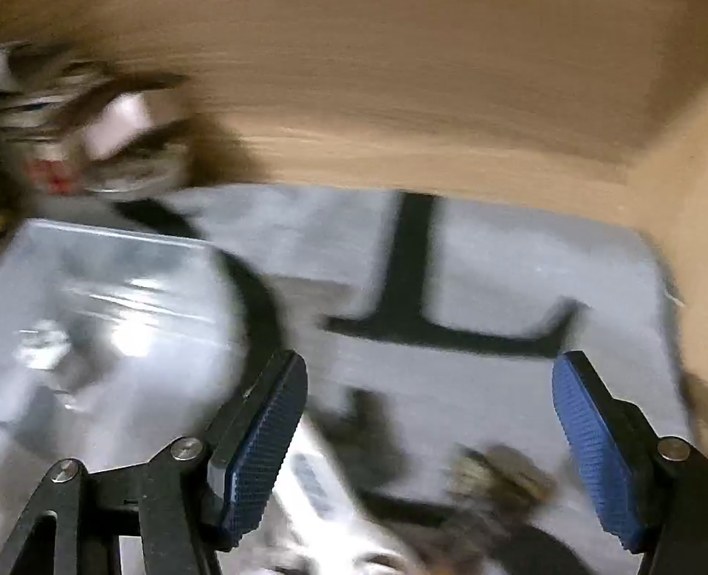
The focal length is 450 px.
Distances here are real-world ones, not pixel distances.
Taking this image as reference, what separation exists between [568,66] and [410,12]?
0.13 metres

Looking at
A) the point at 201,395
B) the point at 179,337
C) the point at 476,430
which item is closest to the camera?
the point at 476,430

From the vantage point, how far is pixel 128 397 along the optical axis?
26.3cm

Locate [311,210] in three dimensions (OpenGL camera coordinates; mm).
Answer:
(-36, 64, -375)

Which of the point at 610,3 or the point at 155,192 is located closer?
the point at 610,3

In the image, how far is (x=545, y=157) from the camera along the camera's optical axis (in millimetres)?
363

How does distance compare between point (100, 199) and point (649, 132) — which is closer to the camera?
point (649, 132)

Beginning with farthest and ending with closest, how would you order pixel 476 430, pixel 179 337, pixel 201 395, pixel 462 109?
pixel 462 109 > pixel 179 337 > pixel 201 395 > pixel 476 430

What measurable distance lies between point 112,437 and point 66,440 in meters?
0.04

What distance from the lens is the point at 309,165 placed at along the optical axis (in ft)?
1.39

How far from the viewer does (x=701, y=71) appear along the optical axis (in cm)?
21.3

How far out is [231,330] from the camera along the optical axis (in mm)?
298

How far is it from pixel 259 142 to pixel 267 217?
0.09 meters

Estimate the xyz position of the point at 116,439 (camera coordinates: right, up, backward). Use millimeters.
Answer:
(-151, -95, -243)

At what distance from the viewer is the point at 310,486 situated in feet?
0.69

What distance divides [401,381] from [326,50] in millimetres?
266

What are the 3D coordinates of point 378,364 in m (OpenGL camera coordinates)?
(0.014, -0.048, -0.279)

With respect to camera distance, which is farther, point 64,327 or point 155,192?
point 155,192

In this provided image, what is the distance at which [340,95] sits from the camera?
0.37 meters

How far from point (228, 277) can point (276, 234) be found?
55mm

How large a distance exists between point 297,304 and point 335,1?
236 mm

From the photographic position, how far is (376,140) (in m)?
0.39

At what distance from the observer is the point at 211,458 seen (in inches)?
2.99
